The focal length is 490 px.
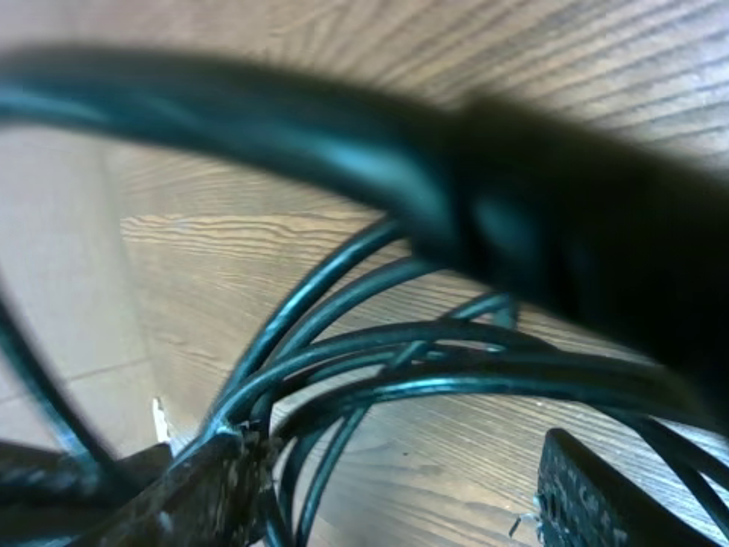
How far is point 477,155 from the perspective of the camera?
9.22 inches

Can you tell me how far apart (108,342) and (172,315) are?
7.88 inches

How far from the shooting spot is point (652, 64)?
168mm

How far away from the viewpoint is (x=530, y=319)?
9.08 inches

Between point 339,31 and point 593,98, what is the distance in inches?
6.62

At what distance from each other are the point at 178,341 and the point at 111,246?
22.7 cm

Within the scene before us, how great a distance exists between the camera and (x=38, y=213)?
0.740 m

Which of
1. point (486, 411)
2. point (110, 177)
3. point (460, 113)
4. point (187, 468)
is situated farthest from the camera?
point (110, 177)

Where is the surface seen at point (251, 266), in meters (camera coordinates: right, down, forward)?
(-0.101, -0.006, 0.458)

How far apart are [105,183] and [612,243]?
78.2 cm

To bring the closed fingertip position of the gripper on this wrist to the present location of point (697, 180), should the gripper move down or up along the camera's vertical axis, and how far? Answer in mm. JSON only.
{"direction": "up", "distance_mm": 67}

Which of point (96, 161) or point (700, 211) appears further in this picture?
point (96, 161)

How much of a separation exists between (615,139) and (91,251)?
30.94 inches

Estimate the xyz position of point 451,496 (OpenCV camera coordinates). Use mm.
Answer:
(56, 141, 309)

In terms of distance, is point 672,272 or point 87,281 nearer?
point 672,272

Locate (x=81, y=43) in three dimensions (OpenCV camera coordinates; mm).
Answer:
(-393, -321, 717)

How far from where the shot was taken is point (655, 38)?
166 mm

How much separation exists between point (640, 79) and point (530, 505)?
215 mm

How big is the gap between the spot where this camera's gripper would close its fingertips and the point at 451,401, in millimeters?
205

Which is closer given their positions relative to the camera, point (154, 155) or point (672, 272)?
point (672, 272)

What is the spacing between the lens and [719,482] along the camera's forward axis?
0.548 ft

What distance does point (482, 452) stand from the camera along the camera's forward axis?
279 mm

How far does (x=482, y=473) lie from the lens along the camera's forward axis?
0.283 m

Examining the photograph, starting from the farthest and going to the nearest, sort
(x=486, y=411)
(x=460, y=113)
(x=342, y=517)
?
(x=342, y=517) → (x=486, y=411) → (x=460, y=113)

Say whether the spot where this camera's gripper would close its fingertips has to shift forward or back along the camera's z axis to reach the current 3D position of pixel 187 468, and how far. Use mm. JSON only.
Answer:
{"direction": "back", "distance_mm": 19}

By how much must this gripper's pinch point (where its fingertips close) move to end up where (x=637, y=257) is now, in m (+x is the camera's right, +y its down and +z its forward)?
(0.099, -0.041, 0.091)

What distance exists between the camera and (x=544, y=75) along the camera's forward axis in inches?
7.90
